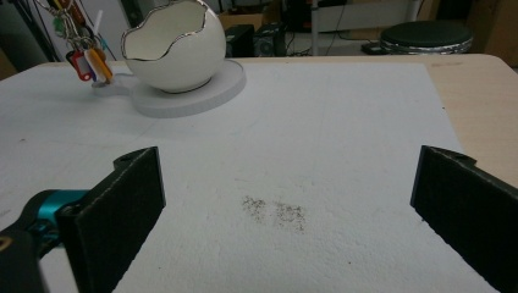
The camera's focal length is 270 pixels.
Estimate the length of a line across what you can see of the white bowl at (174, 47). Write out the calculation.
Physical size ~ 12.1 cm
Opposite edges: (132, 70), (221, 26)
Apparent size = sqrt((221 - 132)**2 + (70 - 26)**2) = 99 px
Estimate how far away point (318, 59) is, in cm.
47.5
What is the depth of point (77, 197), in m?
0.065
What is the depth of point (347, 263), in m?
0.163
